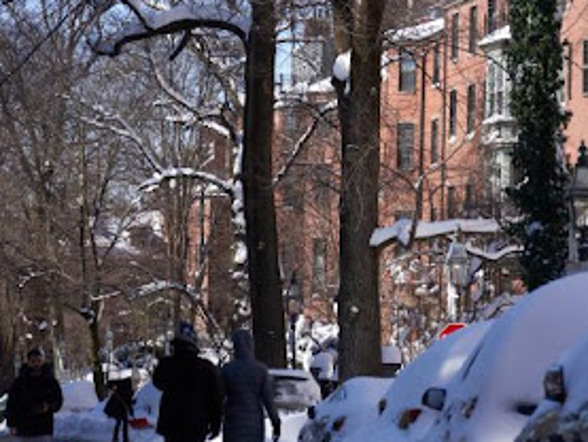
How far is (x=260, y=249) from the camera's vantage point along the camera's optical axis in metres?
36.9

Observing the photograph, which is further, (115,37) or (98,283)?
(98,283)

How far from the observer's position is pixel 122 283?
230 feet

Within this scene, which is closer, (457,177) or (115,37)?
(115,37)

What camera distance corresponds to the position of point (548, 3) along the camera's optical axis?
29443 millimetres

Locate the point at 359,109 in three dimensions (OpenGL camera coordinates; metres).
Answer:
(0.98, 1.66, -33.29)

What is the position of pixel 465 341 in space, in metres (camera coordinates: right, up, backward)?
(1.57, -1.09, -20.47)

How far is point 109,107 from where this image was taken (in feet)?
194

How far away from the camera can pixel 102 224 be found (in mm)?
79819

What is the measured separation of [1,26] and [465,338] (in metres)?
15.3

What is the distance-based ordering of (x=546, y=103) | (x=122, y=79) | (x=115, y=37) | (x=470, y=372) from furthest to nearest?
(x=122, y=79), (x=115, y=37), (x=546, y=103), (x=470, y=372)

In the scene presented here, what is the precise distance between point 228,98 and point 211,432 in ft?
97.4

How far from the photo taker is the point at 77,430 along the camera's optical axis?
59.9m

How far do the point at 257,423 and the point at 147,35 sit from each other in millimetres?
14957

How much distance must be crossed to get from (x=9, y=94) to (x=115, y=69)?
13131 mm

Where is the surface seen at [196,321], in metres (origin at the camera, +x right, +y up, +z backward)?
(-3.27, -3.38, -75.50)

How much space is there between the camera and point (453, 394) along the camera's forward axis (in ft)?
55.5

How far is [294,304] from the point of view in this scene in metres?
61.8

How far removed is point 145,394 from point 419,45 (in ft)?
46.1

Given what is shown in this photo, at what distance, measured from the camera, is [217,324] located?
71530mm

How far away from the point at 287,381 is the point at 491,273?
23.6 metres

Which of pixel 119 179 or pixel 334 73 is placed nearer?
pixel 334 73

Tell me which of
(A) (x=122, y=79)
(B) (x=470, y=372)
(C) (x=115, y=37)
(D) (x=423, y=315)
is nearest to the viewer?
(B) (x=470, y=372)
